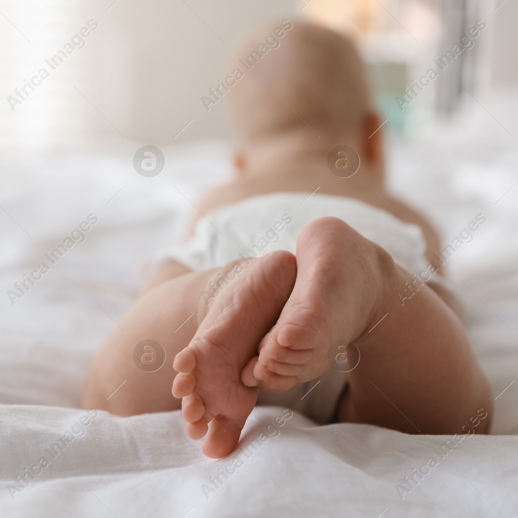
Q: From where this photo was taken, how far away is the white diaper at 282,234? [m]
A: 0.621
